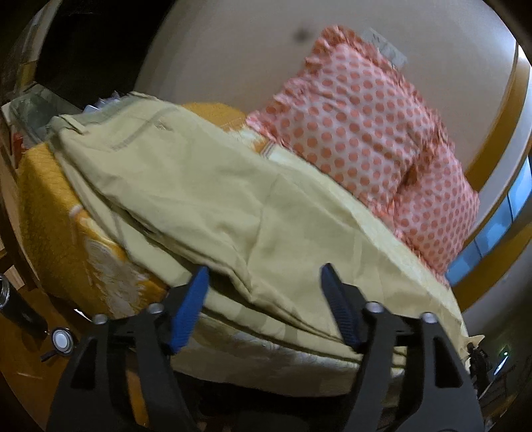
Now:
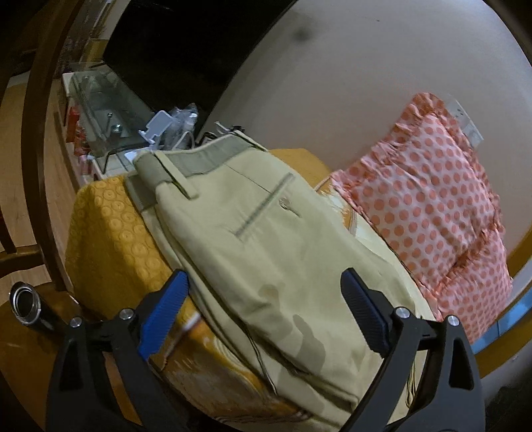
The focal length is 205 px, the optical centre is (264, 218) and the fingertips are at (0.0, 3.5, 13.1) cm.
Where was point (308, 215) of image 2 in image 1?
[182, 129]
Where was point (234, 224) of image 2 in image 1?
[113, 143]
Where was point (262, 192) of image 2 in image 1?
[141, 122]
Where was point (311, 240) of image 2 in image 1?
[183, 144]
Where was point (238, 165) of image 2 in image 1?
[127, 112]
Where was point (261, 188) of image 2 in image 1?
[141, 120]
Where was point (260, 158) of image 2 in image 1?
[147, 103]
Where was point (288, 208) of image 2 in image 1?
[162, 126]
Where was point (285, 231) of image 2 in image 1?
[156, 141]
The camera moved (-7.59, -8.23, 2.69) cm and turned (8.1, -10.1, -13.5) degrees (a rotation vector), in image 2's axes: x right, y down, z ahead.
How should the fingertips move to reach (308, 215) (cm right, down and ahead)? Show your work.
Match in image 1: (182, 129)
Lens distortion: too large to triangulate
Depth by eye ≈ 20.2 cm
Right of the camera = (x − centre x) × depth / focal length = (308 − 264) × 20.2 / 205 = 4.3 cm
Down from the camera = (y − centre y) × depth / focal length = (215 − 218) × 20.2 / 205 = -0.3 cm
Offset = (right, down, depth) − fingertips = (4.3, -0.3, 20.2) − (0.0, 3.5, 13.1) = (4.3, -3.8, 7.1) cm
Would the fingertips close on that exact spot? no
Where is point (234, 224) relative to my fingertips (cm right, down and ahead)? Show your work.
Match in image 1: (113, 143)
Lens distortion: too large to triangulate
Depth by eye ≈ 15.1 cm
Right of the camera = (x − centre x) × depth / focal length = (234 − 264) × 15.1 / 205 = -2.2 cm
Down from the camera = (y − centre y) × depth / focal length = (224 − 218) × 15.1 / 205 = 0.4 cm
Offset = (right, down, depth) − fingertips = (-2.2, 0.4, 15.1) − (0.0, 3.5, 13.1) = (-2.2, -3.1, 2.0) cm
Would the fingertips close on that exact spot? no
